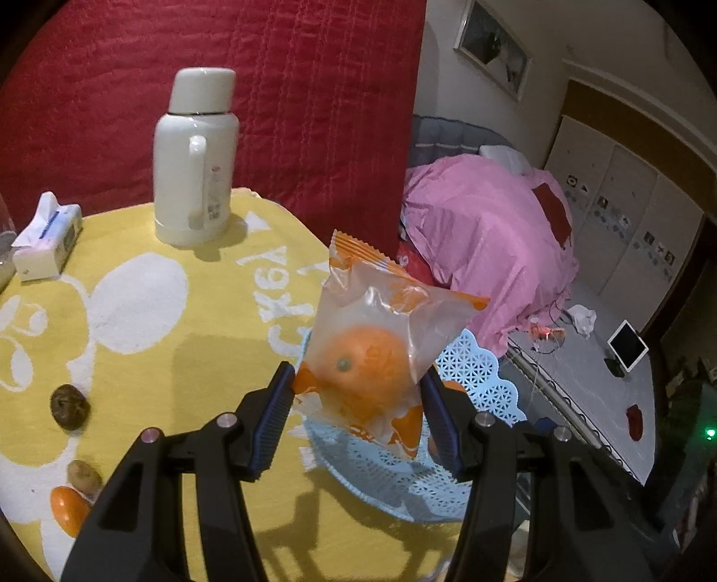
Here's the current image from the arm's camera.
What's the spatial distance between the light-blue lattice fruit basket seen at column 471, row 372 and pixel column 566, row 200? Use cm. Leave out the unit. 225.8
Tell me if the light-blue lattice fruit basket seen at column 471, row 372 is nearer to the camera than 10 centimeters. Reply YES or NO. NO
How far from the camera would you say pixel column 279, row 397 is? Use cm. Leave out the unit. 8.8
From the camera's point of view, which is nearer: pixel column 252, row 418 or pixel column 405, row 127? pixel column 252, row 418
